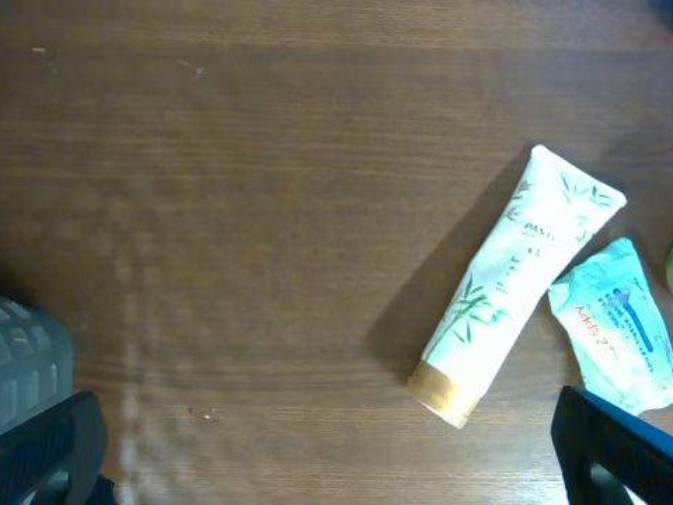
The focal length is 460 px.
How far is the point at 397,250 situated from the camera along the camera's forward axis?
1.164ft

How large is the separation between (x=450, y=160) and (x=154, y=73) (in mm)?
243

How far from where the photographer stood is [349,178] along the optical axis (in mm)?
356

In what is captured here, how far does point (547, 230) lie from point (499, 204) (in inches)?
1.75

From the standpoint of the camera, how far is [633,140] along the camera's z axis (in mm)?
361

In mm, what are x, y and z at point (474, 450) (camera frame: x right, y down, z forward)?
(107, 154, 351)

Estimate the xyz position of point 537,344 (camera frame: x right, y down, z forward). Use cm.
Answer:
(15.7, 7.2, 35.4)

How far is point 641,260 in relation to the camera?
14.10 inches

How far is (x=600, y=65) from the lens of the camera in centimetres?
36.3

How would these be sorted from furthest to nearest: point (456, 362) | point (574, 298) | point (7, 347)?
point (574, 298) → point (456, 362) → point (7, 347)

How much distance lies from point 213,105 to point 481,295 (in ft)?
0.81

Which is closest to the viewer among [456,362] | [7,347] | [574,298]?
[7,347]

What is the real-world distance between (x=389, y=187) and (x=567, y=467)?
11.16 inches

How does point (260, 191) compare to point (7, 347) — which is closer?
point (7, 347)

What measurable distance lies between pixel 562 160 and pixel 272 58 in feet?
0.79

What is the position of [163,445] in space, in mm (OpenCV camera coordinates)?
(-134, 149, 347)

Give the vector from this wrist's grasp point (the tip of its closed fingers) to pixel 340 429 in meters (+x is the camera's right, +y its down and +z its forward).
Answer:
(0.004, 0.103, 0.255)

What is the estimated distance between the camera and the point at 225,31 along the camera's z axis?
0.36 meters

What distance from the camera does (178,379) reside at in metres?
0.35

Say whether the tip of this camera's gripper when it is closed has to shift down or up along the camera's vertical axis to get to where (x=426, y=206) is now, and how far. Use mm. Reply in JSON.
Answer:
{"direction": "up", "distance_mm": 70}

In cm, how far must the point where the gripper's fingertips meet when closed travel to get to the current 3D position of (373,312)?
26.0

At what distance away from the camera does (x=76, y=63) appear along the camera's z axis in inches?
13.97

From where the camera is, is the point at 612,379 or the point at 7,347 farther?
the point at 612,379

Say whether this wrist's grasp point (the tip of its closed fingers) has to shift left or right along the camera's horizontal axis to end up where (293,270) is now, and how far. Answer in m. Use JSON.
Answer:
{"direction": "left", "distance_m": 0.031}

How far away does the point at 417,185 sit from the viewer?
357mm

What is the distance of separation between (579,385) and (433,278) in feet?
0.46
